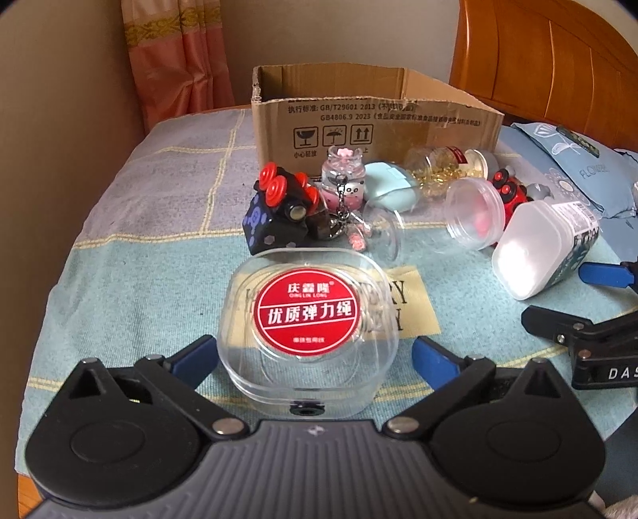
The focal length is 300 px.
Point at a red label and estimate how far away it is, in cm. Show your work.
Position in the image: (306, 310)
Edges: (253, 311), (359, 311)
Apparent size = 359 - 253 = 106 px
True size ≈ 4.2 cm
Distance from the camera = focal length * true size / apparent size = 300 * 4.2 / 106 = 11.9 cm
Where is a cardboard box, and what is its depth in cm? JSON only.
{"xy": [306, 109], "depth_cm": 20.6}
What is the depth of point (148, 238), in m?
0.204
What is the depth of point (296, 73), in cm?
37.9
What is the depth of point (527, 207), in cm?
14.5
